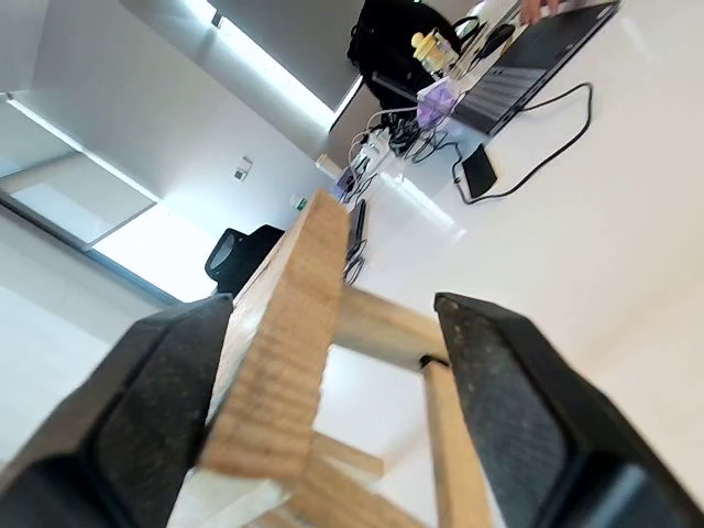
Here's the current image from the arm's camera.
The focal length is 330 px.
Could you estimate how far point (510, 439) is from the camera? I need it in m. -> 0.064 meters
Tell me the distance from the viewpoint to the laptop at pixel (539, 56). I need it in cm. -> 61.4 centimeters
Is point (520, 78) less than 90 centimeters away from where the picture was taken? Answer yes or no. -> yes
